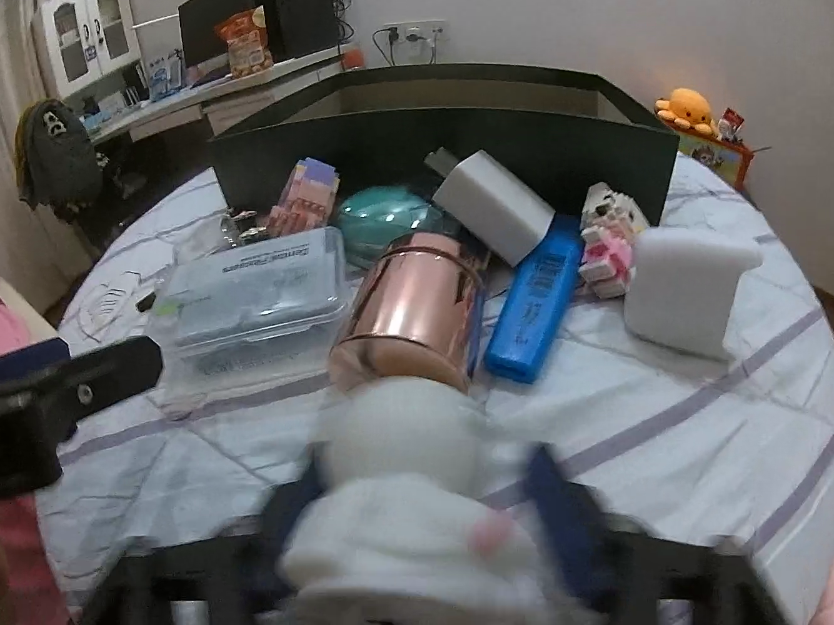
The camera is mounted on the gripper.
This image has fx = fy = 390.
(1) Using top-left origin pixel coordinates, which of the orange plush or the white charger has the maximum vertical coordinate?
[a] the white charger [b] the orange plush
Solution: [a]
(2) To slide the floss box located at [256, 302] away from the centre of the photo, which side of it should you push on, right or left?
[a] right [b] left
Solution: [a]
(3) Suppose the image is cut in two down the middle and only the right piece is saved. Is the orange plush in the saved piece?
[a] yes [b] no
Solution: [a]
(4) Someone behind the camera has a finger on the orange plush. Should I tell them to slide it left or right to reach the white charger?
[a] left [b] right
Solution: [a]
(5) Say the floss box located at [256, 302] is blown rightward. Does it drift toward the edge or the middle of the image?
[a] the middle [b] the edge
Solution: [a]
